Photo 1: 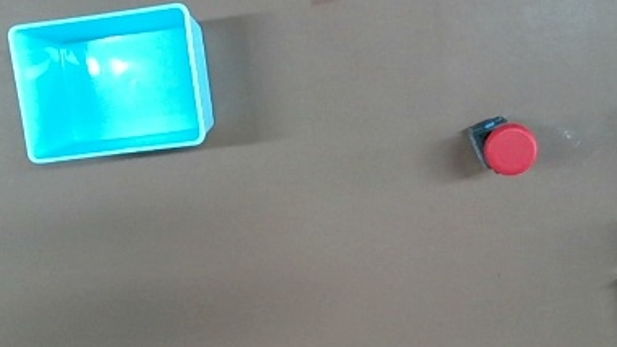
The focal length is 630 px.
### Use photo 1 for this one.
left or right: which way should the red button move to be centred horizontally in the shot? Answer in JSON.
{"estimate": "left"}

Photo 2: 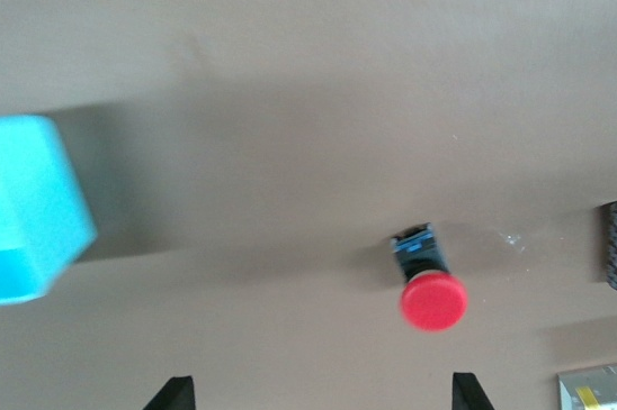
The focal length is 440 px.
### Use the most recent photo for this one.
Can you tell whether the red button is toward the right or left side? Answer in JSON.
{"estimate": "right"}

